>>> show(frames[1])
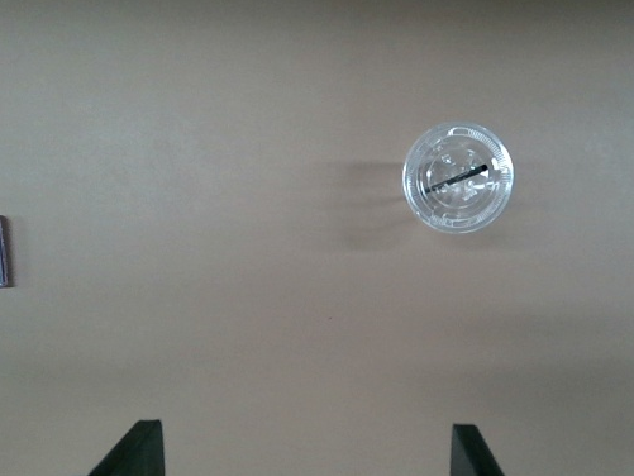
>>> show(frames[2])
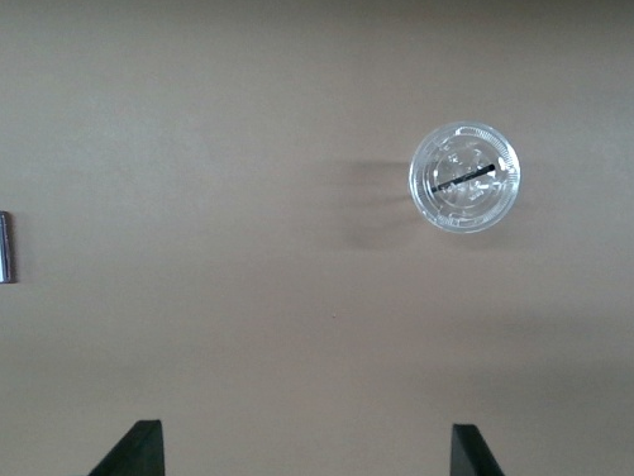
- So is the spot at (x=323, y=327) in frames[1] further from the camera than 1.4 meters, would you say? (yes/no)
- no
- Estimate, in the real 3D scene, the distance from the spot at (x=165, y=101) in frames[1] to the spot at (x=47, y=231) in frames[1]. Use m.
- 0.211 meters
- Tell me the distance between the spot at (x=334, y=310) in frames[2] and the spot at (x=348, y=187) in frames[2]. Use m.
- 0.147 meters
